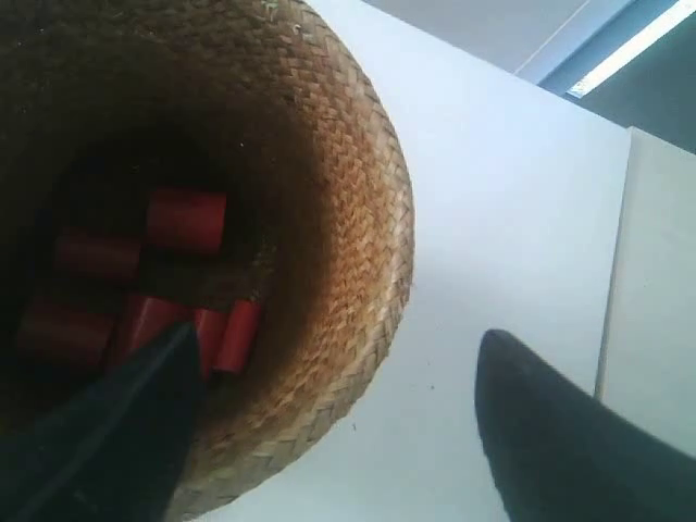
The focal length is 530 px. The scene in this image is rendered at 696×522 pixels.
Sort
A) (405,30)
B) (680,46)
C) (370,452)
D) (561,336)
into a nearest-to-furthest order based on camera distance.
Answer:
(370,452), (561,336), (405,30), (680,46)

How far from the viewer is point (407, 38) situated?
1.954 ft

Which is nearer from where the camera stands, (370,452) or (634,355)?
(370,452)

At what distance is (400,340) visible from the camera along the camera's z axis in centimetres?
48.1

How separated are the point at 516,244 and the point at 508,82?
196mm

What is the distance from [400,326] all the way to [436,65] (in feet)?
0.969

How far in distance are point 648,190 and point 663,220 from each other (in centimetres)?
3.6

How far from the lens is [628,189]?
1.972 ft

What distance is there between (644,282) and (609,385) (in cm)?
12.3

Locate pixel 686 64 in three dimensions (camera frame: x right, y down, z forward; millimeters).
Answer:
(560, -286, 890)

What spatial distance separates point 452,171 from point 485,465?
0.917ft

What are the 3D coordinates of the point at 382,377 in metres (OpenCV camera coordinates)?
(0.031, 0.121, 0.465)

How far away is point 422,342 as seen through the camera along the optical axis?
48.5cm

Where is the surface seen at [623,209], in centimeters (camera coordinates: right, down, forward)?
(30.3, -3.1, 59.1)

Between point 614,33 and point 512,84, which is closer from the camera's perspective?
point 512,84

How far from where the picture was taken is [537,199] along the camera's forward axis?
567mm

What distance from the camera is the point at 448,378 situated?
480 mm

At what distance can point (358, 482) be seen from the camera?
43.2 centimetres

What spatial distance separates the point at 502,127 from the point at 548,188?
0.270 ft

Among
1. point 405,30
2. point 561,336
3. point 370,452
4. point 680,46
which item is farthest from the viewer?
point 680,46

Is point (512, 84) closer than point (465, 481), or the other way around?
point (465, 481)

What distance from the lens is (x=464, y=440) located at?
0.465 m

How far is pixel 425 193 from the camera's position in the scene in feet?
1.760
